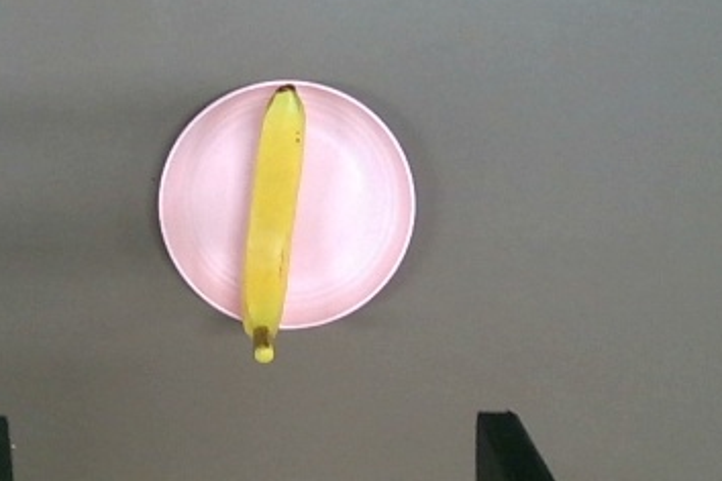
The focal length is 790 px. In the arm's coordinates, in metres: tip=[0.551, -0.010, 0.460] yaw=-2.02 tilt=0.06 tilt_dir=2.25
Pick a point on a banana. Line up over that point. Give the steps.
Banana: pixel (272, 210)
Where the gripper would land: (290, 124)
Offset right in the picture ≈ -0.015 m
Offset up in the picture ≈ -0.065 m
Picture right, in the arm's axes = (cos(yaw), sin(yaw)) = (cos(-2.02), sin(-2.02)) = (-0.434, -0.901)
Picture up, in the arm's axes = (-sin(yaw), cos(yaw)) = (0.901, -0.434)
Move = offset right · picture right + offset up · picture up = -0.015 · (-0.434, -0.901) + (-0.065) · (0.901, -0.434) = (-0.052, 0.042) m
Goal = tip + move = (0.551, -0.010) + (-0.052, 0.042) = (0.499, 0.032) m
Distance to move = √((-0.052)² + 0.042²) = 0.067 m
Lined up already (within 0.02 m)? 0.067 ≥ 0.02, so no
